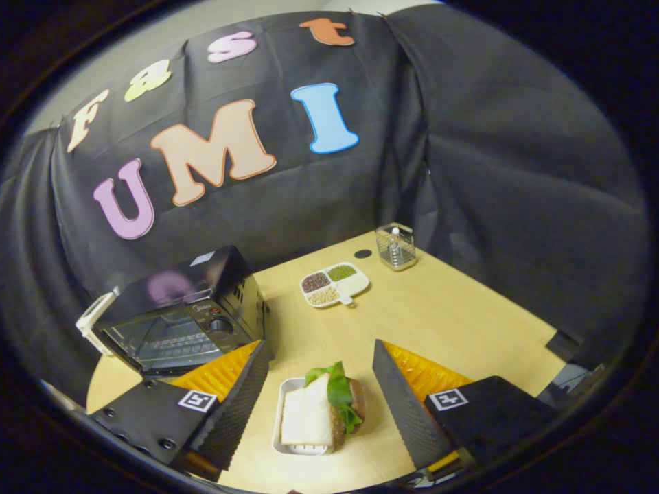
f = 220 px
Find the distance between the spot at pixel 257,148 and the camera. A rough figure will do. Roughly 24in.
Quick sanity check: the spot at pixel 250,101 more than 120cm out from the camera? No.
